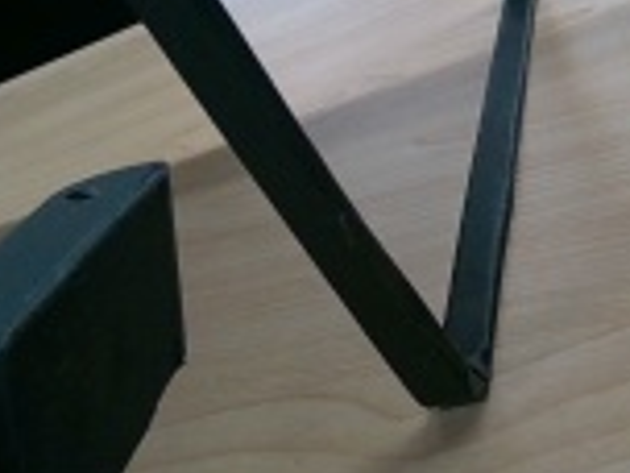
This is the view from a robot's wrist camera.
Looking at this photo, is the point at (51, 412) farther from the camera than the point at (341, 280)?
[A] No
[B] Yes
A
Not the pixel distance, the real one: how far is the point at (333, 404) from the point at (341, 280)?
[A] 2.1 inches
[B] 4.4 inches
A
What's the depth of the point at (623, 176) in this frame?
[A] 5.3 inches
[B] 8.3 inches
B
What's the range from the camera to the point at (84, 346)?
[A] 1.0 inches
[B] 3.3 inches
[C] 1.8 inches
B
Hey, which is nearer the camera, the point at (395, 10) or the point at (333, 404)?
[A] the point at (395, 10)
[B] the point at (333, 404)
B
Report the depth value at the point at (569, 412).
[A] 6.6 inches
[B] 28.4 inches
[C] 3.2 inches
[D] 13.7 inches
A
